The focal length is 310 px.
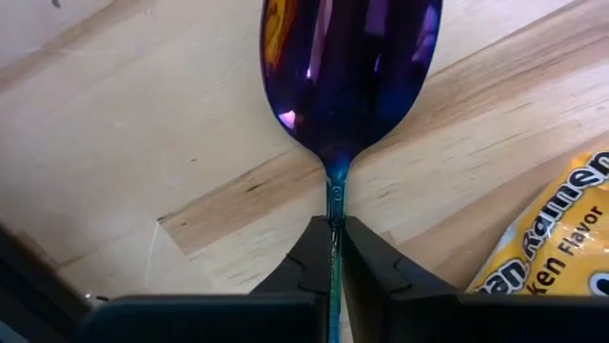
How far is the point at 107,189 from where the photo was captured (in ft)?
0.303

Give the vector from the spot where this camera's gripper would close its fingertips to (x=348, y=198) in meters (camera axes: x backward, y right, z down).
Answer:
(0.012, 0.003, -0.011)

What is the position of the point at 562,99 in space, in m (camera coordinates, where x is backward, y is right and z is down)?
(-0.090, 0.075, -0.022)

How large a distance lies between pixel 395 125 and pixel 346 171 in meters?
0.019

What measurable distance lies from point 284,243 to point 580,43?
103 millimetres

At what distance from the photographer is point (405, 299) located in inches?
2.08

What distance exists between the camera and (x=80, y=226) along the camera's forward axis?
0.096m

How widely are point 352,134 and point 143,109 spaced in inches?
2.29

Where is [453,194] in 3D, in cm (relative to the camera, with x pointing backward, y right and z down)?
(-9.9, 4.7, 0.7)

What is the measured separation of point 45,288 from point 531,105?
0.164 meters

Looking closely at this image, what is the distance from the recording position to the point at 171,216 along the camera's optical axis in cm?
9.7

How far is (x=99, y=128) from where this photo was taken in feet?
0.281

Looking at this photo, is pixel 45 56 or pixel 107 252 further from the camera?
pixel 107 252

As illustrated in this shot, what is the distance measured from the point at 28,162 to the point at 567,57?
0.513 ft

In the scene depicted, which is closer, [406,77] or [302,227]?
[406,77]

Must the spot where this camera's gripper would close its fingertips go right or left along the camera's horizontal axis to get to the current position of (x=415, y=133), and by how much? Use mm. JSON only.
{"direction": "right", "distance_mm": 22}

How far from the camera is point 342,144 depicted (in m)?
0.086

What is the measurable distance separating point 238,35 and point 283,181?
0.042 m

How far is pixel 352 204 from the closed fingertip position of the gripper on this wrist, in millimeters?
15

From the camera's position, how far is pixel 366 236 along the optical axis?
0.086 m

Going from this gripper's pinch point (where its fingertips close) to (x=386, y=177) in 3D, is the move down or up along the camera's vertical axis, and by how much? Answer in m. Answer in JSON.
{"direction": "up", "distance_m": 0.018}

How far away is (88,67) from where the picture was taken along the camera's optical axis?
8.0 centimetres

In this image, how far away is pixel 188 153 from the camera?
90 millimetres

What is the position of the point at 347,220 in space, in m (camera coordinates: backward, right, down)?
(-0.099, 0.013, 0.015)
